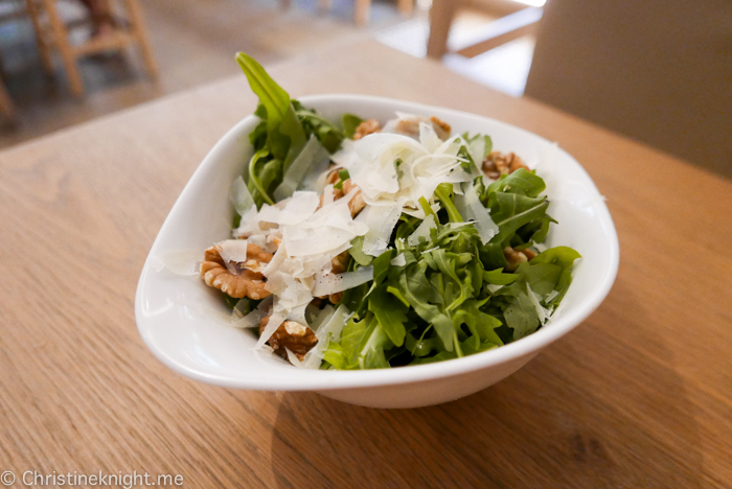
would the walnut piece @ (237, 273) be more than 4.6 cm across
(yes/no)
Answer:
no
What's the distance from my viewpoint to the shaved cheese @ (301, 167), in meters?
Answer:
0.303 m
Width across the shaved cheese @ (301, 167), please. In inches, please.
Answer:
0.7 in
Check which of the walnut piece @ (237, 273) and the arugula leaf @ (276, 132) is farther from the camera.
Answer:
the arugula leaf
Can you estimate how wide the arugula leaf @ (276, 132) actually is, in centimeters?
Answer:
2.4 cm
